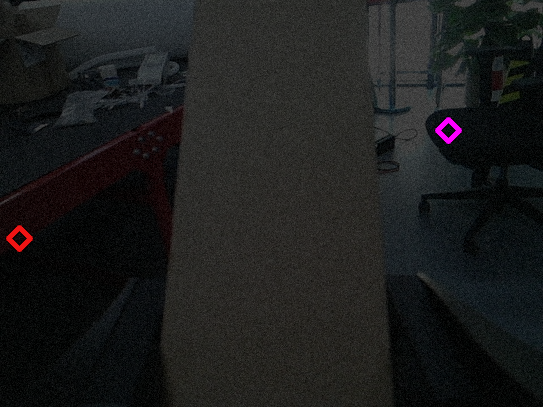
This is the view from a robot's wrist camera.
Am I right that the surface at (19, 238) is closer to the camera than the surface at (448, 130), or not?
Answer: Yes
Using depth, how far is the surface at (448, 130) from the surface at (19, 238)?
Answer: 1628 mm
